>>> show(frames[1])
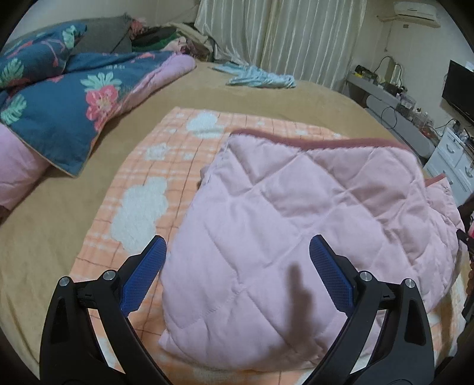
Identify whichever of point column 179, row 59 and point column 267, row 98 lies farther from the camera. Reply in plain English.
Between point column 179, row 59 and point column 267, row 98, the one lying at greater depth is point column 179, row 59.
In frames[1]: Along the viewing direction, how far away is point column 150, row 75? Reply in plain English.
The range from the camera to point column 150, row 75 is 531 mm.
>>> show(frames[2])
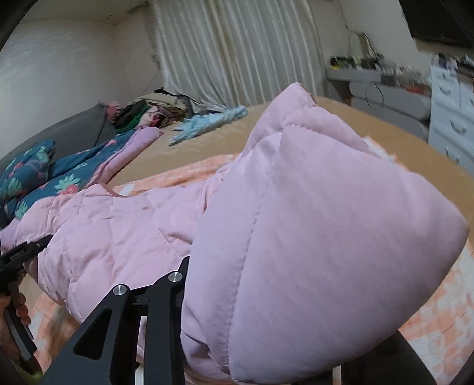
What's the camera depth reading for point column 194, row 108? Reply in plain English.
The depth of point column 194, row 108 is 2377 mm.
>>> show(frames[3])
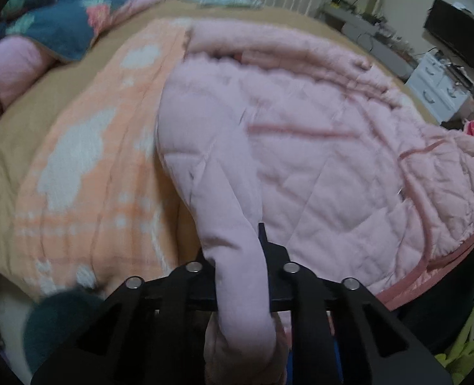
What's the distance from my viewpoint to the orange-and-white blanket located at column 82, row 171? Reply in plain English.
The distance from the camera to the orange-and-white blanket located at column 82, row 171 is 151 mm.
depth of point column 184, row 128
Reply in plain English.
Point column 184, row 128 sits 127 mm from the camera.
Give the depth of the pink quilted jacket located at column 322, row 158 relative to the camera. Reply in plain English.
The depth at the pink quilted jacket located at column 322, row 158 is 161 mm.
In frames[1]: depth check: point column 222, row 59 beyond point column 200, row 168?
yes
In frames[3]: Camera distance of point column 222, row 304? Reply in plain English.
Relative to the camera, point column 222, row 304 sits at a depth of 65 mm.
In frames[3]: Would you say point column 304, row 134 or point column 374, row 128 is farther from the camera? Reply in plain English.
Between point column 304, row 134 and point column 374, row 128, the object deeper in the scene is point column 374, row 128.
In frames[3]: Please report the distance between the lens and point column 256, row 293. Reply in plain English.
Point column 256, row 293 appears at a camera distance of 68 mm.
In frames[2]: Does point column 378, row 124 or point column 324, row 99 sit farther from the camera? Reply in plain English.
Given point column 378, row 124 and point column 324, row 99, the farther one from the lens is point column 324, row 99.
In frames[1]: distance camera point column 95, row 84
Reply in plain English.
In camera coordinates, point column 95, row 84 has a depth of 318 mm.
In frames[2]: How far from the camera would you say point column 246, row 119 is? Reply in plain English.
Point column 246, row 119 is at a depth of 1010 mm.
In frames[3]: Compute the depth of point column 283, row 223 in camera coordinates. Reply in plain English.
Point column 283, row 223 has a depth from the camera of 133 mm.
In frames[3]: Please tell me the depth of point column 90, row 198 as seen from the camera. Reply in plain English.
The camera sees point column 90, row 198 at a depth of 140 mm.
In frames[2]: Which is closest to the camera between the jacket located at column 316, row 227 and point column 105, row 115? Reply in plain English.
Comparing how far the jacket located at column 316, row 227 and point column 105, row 115 are from the camera, the nearer is the jacket located at column 316, row 227.
